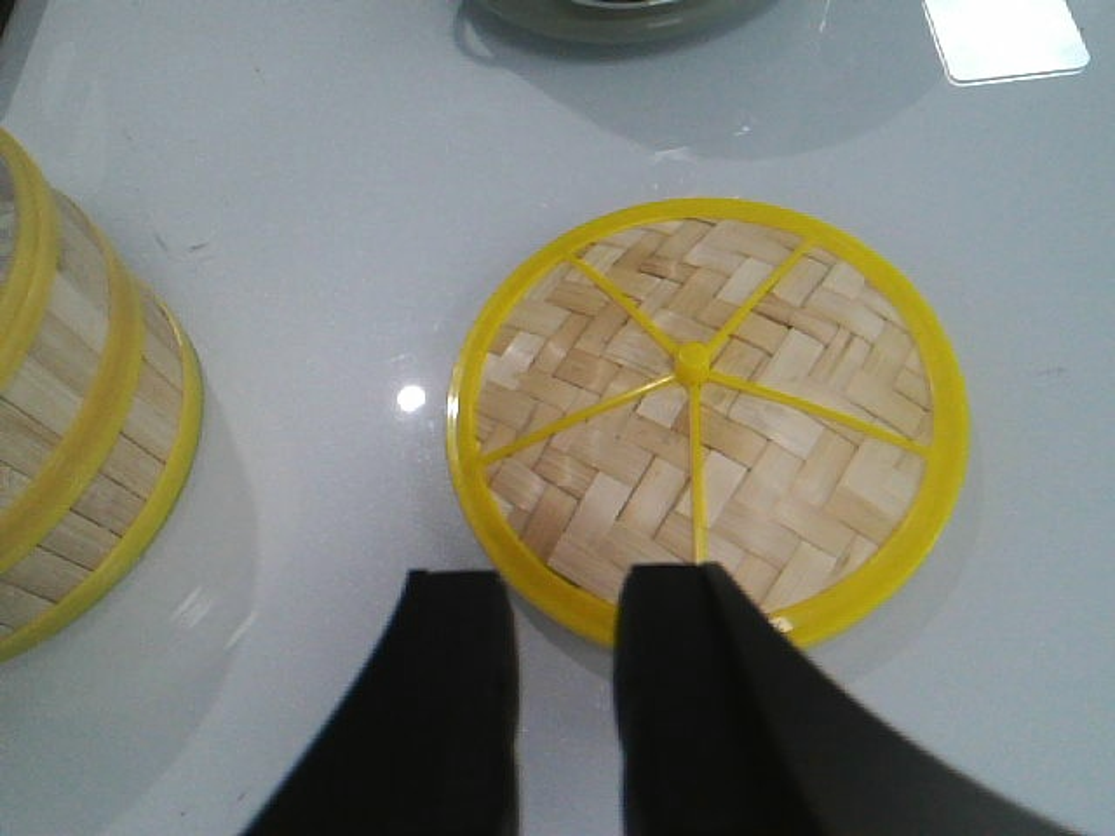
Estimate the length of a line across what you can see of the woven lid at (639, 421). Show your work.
True size ≈ 21.5 cm
Endpoints: (450, 421), (966, 421)
Size in pixels = 966 − 450 = 516 px
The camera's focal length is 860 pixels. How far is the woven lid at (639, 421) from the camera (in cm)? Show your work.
Distance = focal length × true size ÷ size in pixels = 860 × 21.5 ÷ 516 = 35.8 cm
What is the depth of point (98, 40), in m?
0.564
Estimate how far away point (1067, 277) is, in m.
0.398
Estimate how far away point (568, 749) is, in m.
0.328
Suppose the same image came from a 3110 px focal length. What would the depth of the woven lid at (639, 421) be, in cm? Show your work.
Distance = focal length × true size ÷ size in pixels = 3110 × 21.5 ÷ 516 = 129.6 cm
